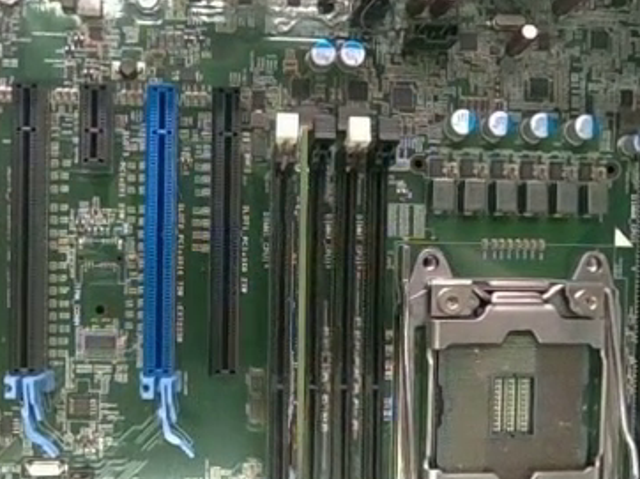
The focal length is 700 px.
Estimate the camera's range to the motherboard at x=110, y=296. 9 in
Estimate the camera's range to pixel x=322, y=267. 9 in
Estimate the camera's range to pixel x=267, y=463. 9 in
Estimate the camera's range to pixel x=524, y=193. 9 in
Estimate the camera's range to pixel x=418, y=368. 9 in
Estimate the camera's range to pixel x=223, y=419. 9 in
